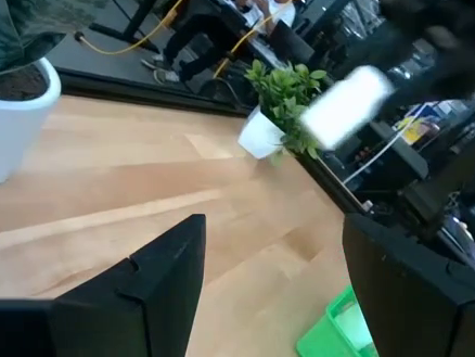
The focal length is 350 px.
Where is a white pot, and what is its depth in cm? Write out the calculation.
Pixel: (260, 134)
Edges: (246, 122), (274, 151)
Span in the image = √((274 - 246)² + (151 - 122)²) = 40 px
True span ≈ 6.8 cm
Depth = focal length · true span / span in the image = 350 · 6.8 / 40 = 59.5 cm
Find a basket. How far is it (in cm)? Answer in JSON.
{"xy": [325, 342], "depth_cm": 30.8}
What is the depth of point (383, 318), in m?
0.079
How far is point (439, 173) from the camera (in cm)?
62.2
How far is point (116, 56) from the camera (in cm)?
241.8
